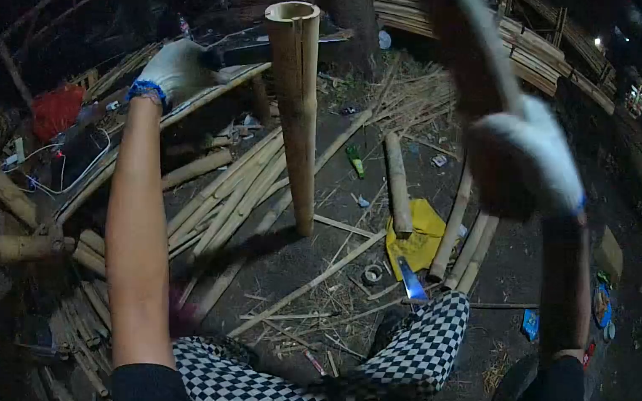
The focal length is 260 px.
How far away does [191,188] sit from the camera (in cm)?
130.1

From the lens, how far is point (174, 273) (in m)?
1.015

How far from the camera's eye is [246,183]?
4.160 feet

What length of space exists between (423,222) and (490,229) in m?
0.384

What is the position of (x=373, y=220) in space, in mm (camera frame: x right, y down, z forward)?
(250, 92, 1210)

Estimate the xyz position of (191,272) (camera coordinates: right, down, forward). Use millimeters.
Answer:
(-567, 311, 1005)

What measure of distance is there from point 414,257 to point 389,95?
1098 millimetres

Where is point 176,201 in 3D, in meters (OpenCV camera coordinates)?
(-0.790, -0.009, 1.261)

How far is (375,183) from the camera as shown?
4.343ft

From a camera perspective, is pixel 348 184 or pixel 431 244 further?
pixel 348 184

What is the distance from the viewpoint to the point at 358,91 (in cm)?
167.0

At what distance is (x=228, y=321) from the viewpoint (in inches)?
37.89

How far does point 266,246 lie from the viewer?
1.102 metres

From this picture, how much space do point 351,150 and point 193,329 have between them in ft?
3.928

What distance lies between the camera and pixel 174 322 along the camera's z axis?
3.047ft

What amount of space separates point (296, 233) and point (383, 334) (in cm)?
57.7

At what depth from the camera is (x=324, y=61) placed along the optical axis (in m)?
1.785

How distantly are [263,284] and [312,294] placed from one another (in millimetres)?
214

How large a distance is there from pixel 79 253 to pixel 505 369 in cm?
204.2
